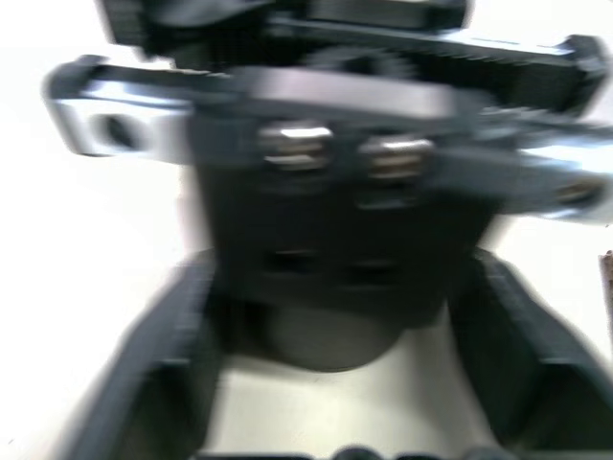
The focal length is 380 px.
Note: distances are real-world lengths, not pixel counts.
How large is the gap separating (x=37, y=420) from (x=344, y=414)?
0.209 ft

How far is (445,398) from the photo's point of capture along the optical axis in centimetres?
8.4

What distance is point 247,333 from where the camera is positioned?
0.082 metres

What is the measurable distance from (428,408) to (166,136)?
76 millimetres

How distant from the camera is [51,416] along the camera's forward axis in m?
0.079

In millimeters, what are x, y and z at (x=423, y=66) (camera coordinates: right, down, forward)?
(19, -27, 61)

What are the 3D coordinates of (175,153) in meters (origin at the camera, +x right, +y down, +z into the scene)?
(-0.020, -0.012, 0.057)

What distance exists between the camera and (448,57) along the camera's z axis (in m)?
0.060

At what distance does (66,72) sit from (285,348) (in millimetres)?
62

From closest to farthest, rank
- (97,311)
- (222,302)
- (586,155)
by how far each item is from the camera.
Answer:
(586,155) → (222,302) → (97,311)

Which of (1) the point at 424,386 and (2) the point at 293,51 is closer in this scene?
(2) the point at 293,51

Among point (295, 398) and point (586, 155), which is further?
point (295, 398)

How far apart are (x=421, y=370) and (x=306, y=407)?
28mm

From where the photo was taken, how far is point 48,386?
0.083 meters

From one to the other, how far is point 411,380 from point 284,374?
2.9 cm

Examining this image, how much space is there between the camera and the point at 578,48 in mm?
66

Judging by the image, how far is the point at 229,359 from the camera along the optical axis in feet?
0.256

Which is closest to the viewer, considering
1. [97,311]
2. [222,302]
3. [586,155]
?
[586,155]

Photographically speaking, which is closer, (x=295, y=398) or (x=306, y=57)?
(x=306, y=57)

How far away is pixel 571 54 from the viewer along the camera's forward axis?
0.065 m

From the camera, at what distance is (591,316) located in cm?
9.7

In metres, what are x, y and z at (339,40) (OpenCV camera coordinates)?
(0.005, -0.031, 0.061)

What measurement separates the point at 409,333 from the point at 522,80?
60 millimetres
